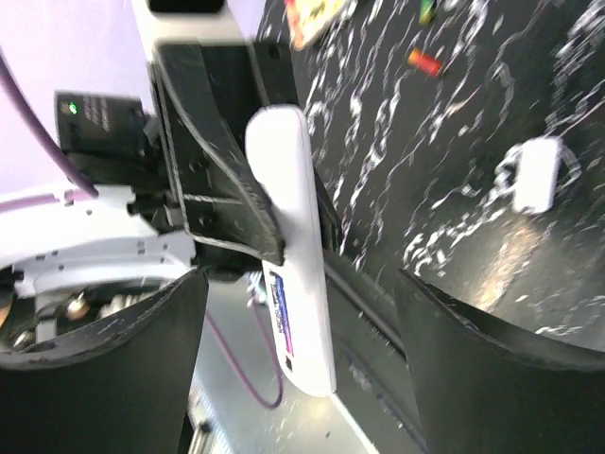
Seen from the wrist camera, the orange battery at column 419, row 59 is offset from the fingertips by 4.8 inches right.
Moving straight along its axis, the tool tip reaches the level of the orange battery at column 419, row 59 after 12.1 inches.
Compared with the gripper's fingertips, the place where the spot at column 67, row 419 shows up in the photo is lower.
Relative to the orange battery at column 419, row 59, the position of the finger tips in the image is lower.
